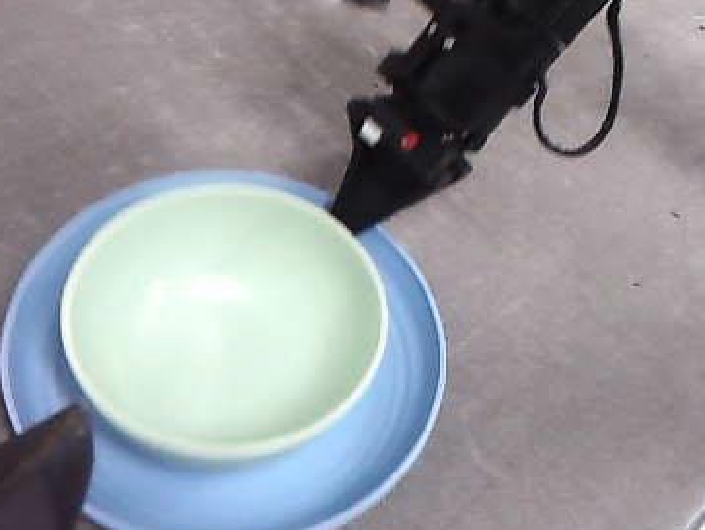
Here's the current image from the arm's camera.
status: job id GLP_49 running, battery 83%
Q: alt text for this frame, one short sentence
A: A pale green bowl sits on a blue plate on a grey surface, with a black robot arm beside it.
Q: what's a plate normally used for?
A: It's normally used for serving and eating food.
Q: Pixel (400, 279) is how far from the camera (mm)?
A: 476 millimetres
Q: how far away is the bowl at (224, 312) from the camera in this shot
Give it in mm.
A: 447 millimetres
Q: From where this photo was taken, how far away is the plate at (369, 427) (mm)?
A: 426 millimetres
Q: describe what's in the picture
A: A black robotic arm with a cable reaches toward an empty light green bowl resting on a blue plate, with a dark gripper tip at the lower left and a grey surface underneath.
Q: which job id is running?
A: GLP_49
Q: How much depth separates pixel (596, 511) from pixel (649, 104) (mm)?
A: 230 millimetres
